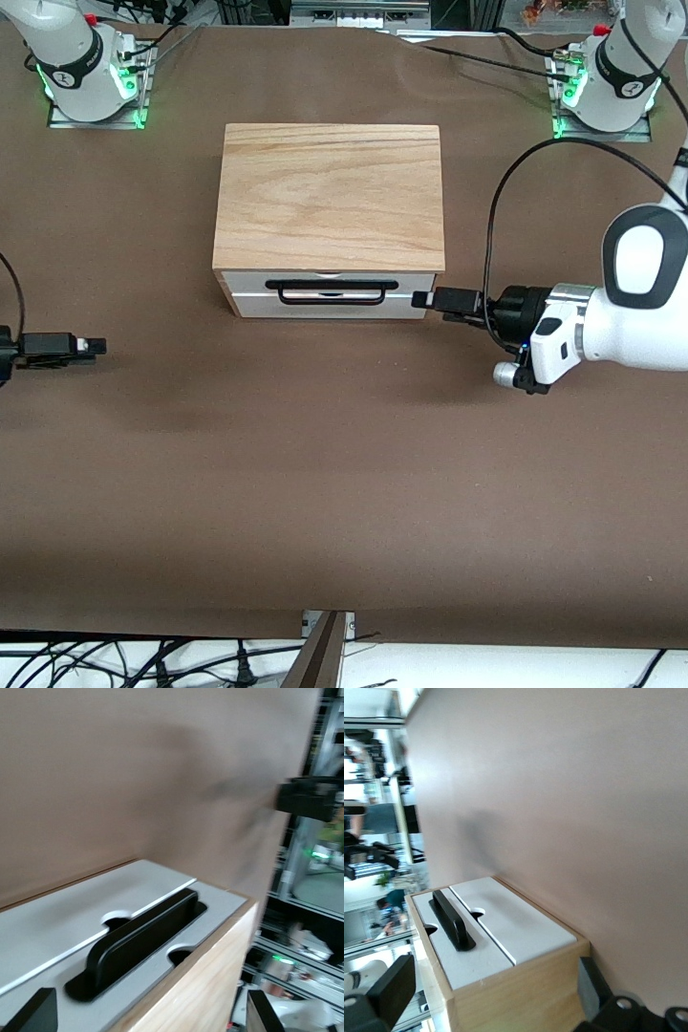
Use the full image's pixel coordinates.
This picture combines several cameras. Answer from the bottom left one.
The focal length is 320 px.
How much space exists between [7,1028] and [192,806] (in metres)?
0.569

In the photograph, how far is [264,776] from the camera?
3.198ft

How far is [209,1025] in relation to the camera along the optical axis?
16.16 inches

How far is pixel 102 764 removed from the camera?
41.4 centimetres

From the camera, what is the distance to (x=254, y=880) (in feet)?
4.062

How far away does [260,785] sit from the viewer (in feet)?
3.153

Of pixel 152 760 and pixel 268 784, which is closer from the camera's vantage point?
pixel 152 760

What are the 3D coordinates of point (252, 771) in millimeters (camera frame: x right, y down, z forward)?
(217, -236, 874)

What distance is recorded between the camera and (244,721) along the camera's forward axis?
0.732 m

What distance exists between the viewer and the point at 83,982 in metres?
0.253

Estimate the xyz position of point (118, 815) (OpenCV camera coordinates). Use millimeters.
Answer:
(-78, -63, 467)

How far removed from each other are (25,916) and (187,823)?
15.22 inches

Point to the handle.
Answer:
[138, 940]

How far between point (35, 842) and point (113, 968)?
0.182 meters

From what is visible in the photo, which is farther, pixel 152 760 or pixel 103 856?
pixel 152 760

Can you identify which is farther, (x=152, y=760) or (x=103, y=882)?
(x=152, y=760)

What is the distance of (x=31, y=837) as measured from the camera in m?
0.355

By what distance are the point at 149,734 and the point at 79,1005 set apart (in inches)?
14.80
